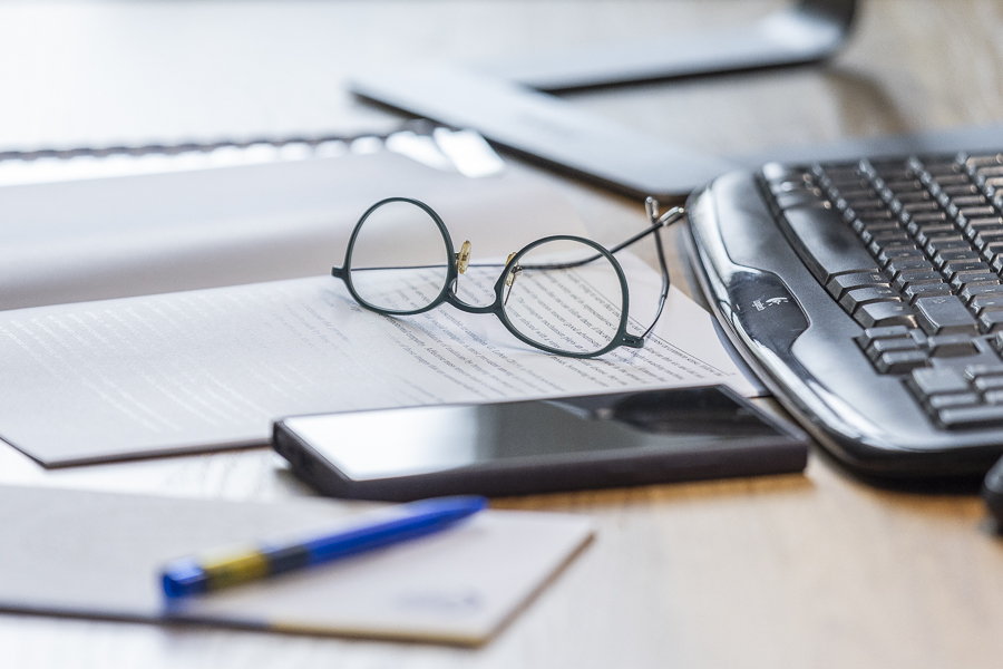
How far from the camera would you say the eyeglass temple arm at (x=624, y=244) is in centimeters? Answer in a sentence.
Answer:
That's 66.8 cm.
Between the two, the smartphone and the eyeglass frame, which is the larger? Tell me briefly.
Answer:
In real life, the smartphone.
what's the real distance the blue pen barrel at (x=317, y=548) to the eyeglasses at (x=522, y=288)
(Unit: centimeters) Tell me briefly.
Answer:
About 20.2 cm apart.
